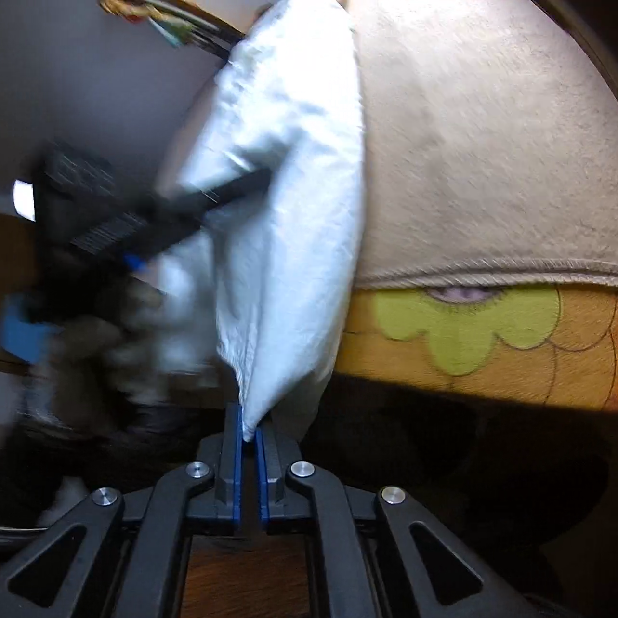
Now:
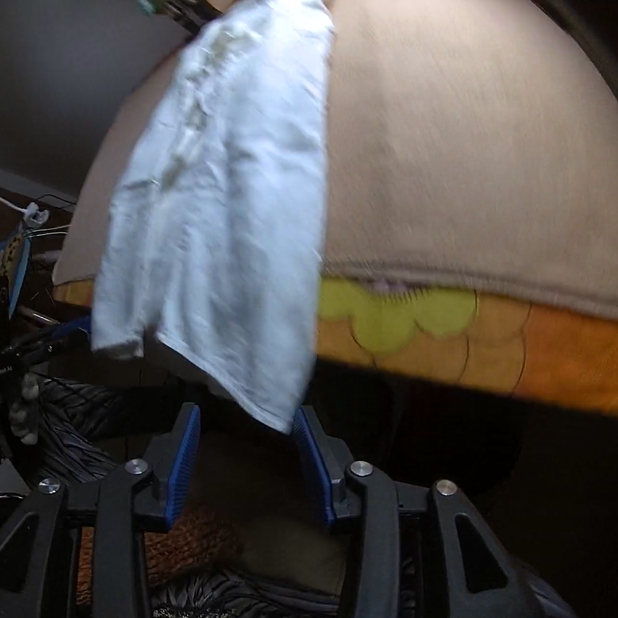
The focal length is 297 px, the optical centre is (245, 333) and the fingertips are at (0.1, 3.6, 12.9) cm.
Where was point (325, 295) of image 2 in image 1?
[393, 311]
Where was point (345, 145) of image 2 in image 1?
[389, 139]
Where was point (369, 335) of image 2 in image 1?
[445, 355]
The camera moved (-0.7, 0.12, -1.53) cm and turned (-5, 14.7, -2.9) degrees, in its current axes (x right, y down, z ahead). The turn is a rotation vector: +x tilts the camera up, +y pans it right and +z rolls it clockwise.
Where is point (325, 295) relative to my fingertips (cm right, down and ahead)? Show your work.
Same point in image 1: (393, 311)
Lens distortion: too large to triangulate
Estimated depth ~ 14.0 cm
Right of the camera = (x - centre x) * depth / focal length = (325 - 245) * 14.0 / 297 = 3.8 cm
Down from the camera = (y - centre y) * depth / focal length = (295 - 333) * 14.0 / 297 = -1.8 cm
From the fingertips = (right, down, depth) - fingertips = (3.8, -1.8, 14.0) - (0.1, 3.6, 12.9) = (3.7, -5.4, 1.1) cm
Would the fingertips close on that exact spot? no
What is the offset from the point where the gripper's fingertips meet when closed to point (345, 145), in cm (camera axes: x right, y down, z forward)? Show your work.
Same point in image 1: (389, 139)
Lens distortion: too large to triangulate
Estimated depth ~ 13.8 cm
Right of the camera ~ 5.7 cm
Down from the camera ~ -10.7 cm
From the fingertips = (right, down, depth) - fingertips = (5.7, -10.7, 13.8) - (0.1, 3.6, 12.9) = (5.6, -14.3, 0.9) cm
Would the fingertips close on that exact spot? no
